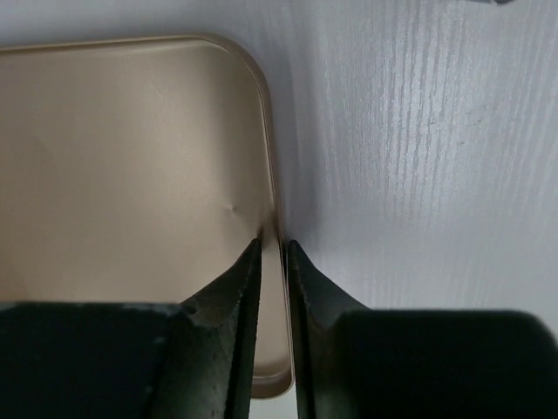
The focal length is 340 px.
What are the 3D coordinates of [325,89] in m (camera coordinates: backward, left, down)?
(-0.115, -0.015, -0.040)

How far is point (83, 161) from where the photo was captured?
0.138 m

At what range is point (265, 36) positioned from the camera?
0.358ft

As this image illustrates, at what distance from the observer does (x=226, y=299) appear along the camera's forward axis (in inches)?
3.46

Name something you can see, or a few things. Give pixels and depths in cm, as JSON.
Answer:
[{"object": "lid", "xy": [131, 166], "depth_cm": 13.6}]

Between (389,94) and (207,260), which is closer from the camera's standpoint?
(389,94)

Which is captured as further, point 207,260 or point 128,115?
point 207,260

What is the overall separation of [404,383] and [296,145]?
0.103 metres

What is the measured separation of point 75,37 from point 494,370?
14.3 centimetres

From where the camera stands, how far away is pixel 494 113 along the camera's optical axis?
0.113m

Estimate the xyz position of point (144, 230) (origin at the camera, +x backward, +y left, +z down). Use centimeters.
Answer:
(-15.2, 6.1, 0.9)

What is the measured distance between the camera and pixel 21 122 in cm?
13.2

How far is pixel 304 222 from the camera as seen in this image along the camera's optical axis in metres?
0.141

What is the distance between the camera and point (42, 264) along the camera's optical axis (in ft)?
0.551

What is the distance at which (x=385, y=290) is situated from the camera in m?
0.155

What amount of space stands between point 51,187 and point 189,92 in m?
0.078

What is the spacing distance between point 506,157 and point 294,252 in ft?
0.276

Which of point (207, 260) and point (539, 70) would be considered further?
point (207, 260)
